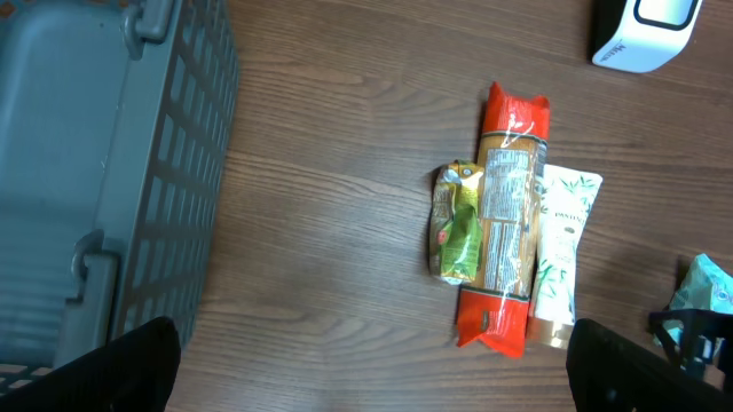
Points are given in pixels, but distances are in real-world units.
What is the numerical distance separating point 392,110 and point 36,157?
0.387 meters

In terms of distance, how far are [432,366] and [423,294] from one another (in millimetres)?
83

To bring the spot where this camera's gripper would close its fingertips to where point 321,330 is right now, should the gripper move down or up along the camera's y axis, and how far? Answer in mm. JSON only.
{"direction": "down", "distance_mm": 106}

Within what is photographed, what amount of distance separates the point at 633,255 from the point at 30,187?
0.695 metres

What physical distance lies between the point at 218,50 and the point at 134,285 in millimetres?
192

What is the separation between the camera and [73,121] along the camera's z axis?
0.391 m

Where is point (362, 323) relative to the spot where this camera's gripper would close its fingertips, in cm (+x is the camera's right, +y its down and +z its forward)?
(-0.6, 10.0, 33.1)

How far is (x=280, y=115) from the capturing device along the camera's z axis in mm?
438

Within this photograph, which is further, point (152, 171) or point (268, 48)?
point (268, 48)

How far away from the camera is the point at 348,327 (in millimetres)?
424

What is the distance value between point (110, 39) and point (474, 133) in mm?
429

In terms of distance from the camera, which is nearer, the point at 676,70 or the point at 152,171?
the point at 152,171

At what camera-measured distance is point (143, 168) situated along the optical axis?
171mm

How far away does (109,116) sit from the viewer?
398 mm

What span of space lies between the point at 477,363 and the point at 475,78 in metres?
0.348

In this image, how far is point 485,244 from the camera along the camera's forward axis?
0.413 metres

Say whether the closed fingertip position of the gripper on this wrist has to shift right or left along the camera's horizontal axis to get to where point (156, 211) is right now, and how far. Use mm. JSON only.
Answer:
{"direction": "left", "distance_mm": 118}

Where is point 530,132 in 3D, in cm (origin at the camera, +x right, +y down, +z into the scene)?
(18.5, -8.5, 42.3)

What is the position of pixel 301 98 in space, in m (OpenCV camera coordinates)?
(-0.079, -0.128, 0.442)

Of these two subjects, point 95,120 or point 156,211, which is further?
point 95,120

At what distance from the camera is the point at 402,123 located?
452mm

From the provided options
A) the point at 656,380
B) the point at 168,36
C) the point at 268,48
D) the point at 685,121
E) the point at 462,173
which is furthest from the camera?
the point at 685,121

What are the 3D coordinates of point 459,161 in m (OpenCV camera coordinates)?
(0.097, -0.048, 0.395)

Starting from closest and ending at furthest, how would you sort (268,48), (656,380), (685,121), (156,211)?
1. (656,380)
2. (156,211)
3. (268,48)
4. (685,121)

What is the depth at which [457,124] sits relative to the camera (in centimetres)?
45.9

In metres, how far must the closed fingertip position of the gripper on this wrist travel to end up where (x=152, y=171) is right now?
0.149

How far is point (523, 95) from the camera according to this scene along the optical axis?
47.2 centimetres
